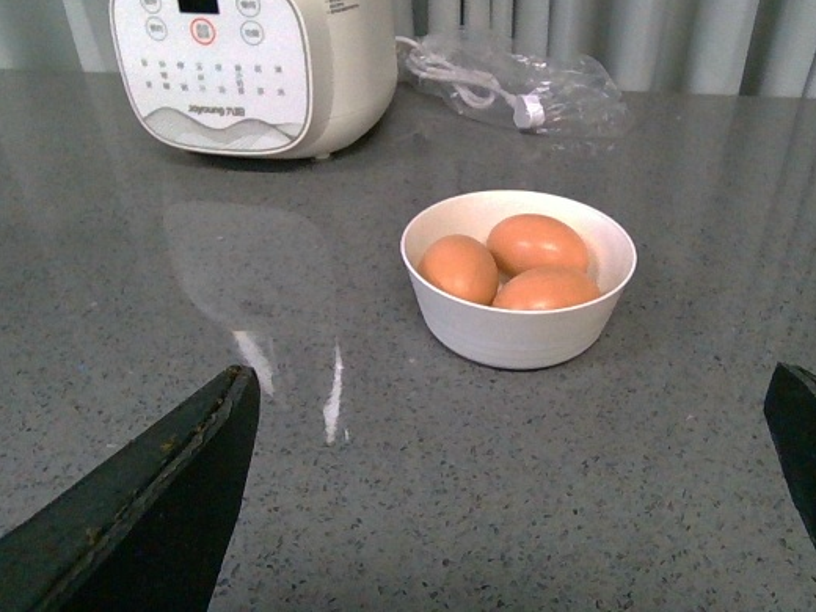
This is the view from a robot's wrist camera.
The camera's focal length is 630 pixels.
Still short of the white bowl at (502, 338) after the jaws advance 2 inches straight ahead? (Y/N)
Y
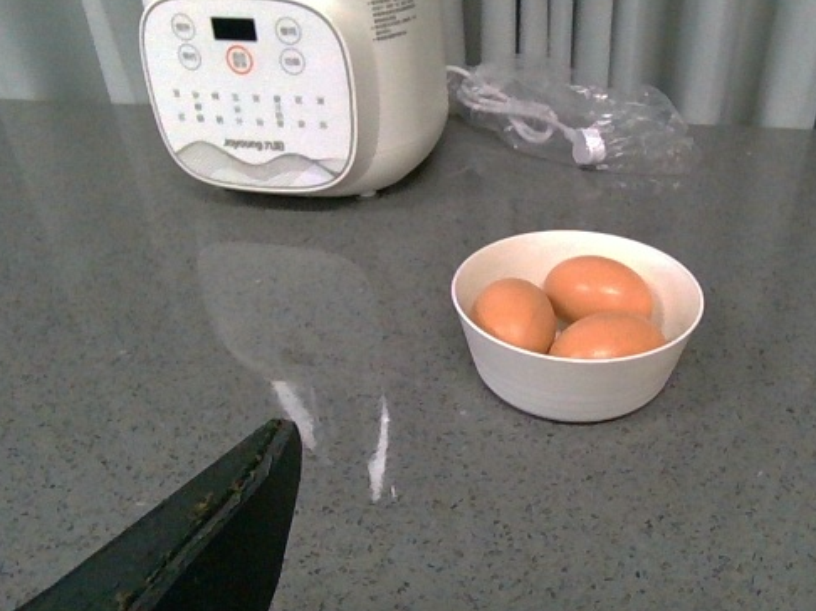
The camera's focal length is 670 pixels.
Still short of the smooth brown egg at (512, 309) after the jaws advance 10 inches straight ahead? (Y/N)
N
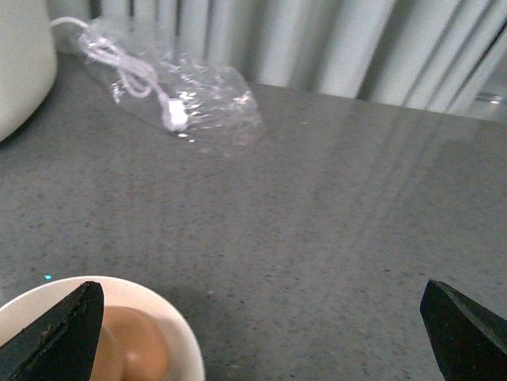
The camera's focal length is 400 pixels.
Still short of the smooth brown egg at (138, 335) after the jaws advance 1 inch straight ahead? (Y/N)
Y
